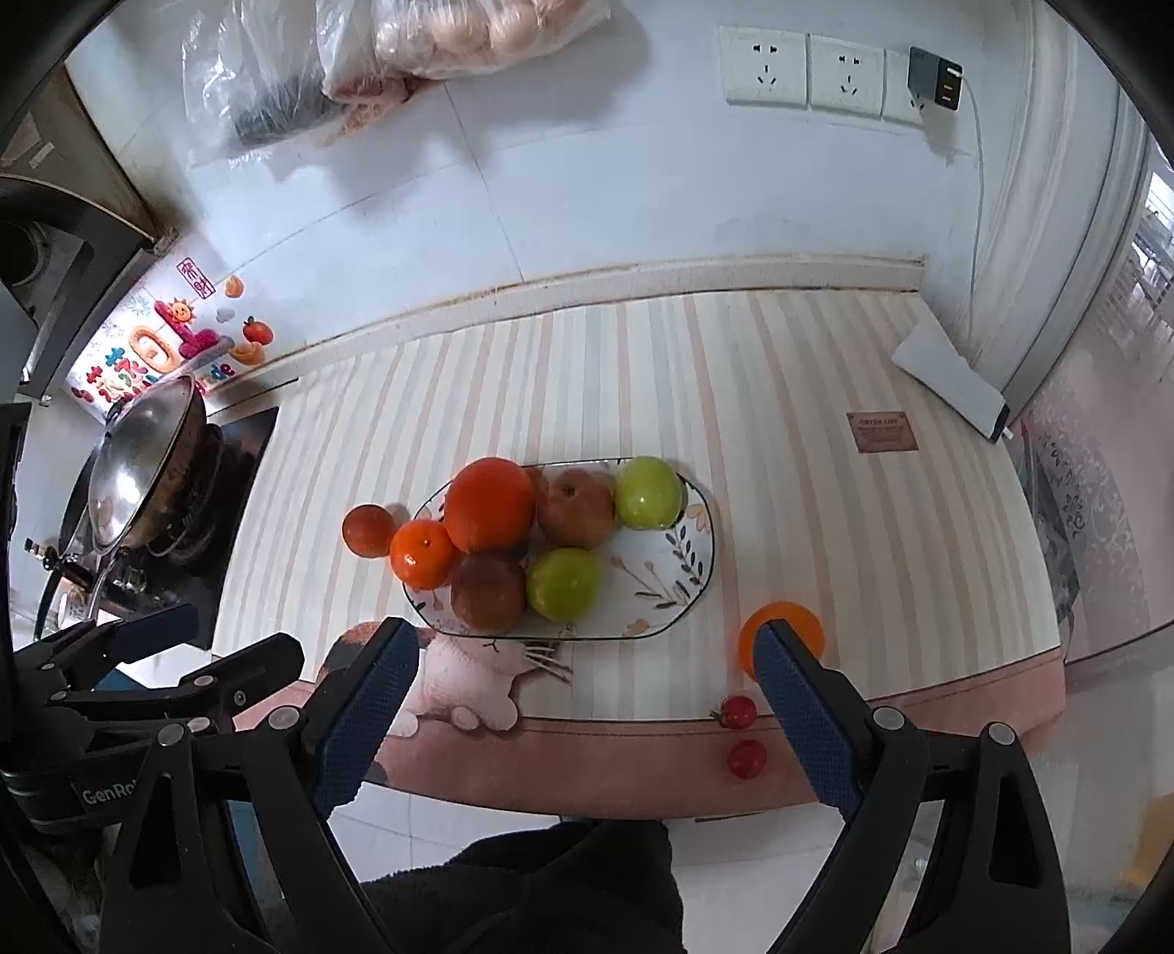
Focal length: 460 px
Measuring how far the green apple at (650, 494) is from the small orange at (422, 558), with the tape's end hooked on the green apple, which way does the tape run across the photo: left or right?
left

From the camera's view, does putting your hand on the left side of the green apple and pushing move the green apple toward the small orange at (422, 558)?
no

